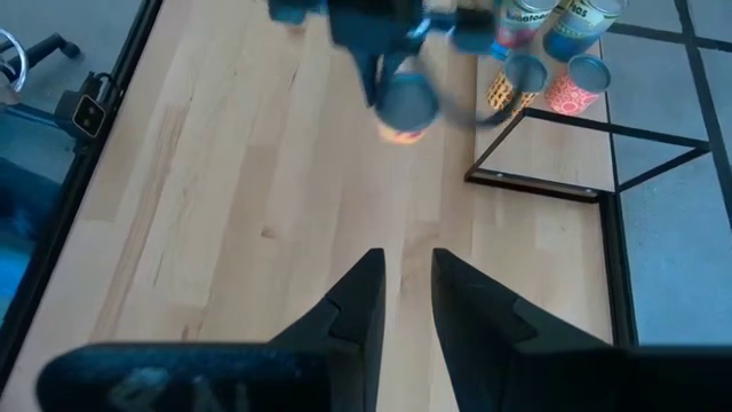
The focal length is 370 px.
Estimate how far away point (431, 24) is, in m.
0.284
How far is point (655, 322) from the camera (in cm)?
135.8
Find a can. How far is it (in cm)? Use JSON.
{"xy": [575, 89], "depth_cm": 49.4}
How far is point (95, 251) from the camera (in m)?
0.458
